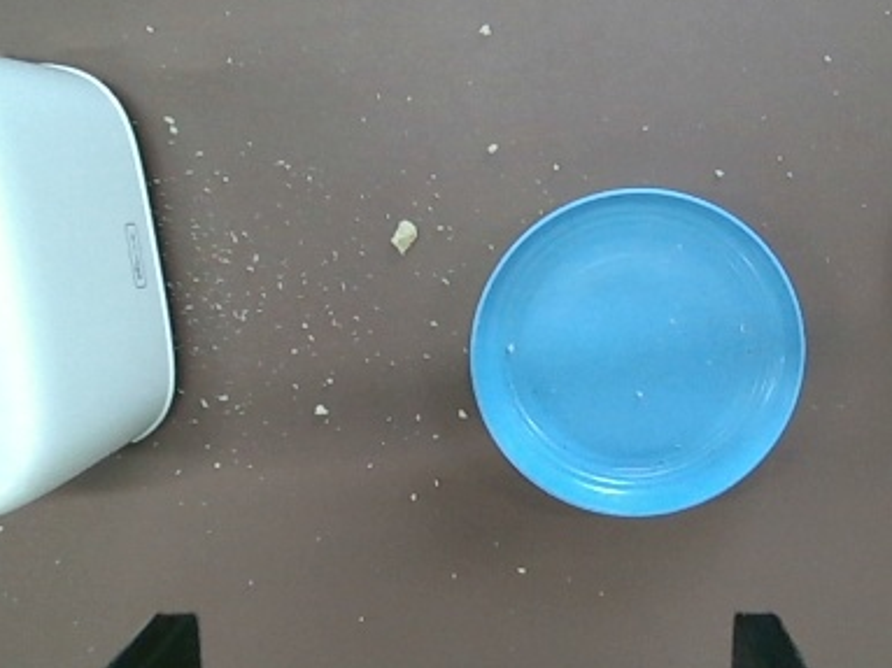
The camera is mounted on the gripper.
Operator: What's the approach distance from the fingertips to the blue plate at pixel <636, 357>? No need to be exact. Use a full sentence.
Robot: Along where the gripper points, the separation between its tips and the blue plate at pixel <636, 357> is 39 cm.
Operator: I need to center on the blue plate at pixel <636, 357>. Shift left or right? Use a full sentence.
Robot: Compared with the jaws, the blue plate at pixel <636, 357> is off to the right.
